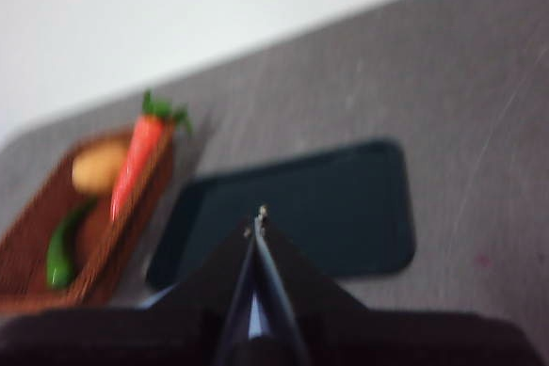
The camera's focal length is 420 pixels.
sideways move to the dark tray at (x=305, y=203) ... Right by 5.0 centimeters.
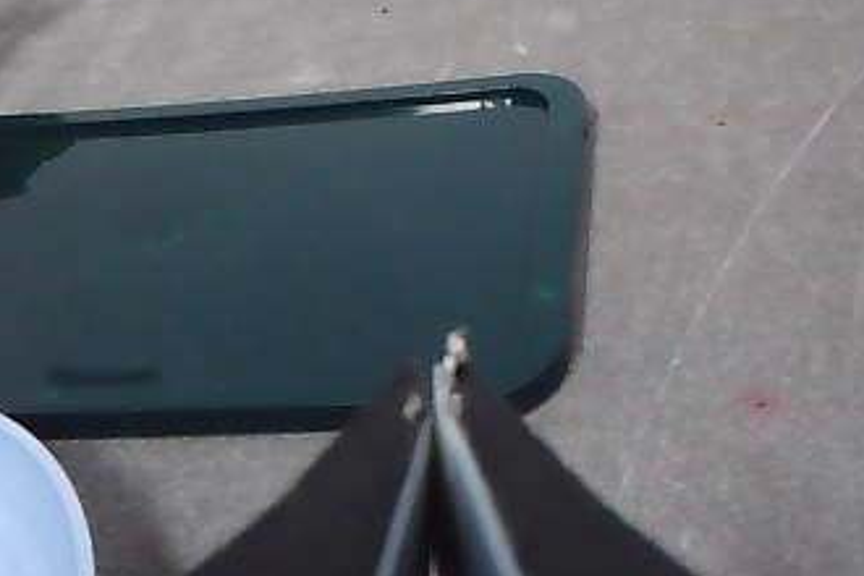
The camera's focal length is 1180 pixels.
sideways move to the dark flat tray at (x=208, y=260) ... Left by 7.1 centimeters.
